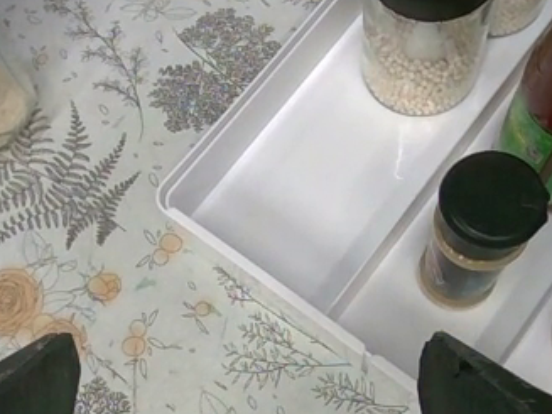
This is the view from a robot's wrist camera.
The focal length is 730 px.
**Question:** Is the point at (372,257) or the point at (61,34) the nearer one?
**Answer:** point at (372,257)

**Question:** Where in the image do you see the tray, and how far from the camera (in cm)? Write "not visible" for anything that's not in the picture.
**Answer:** (292,190), 41.1 centimetres

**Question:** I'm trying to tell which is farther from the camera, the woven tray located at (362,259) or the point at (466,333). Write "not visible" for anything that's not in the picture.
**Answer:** not visible

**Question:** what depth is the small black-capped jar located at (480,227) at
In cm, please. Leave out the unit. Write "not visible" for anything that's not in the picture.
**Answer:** 28.2

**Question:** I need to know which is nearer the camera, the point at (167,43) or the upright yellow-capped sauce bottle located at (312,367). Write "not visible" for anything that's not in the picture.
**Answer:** not visible

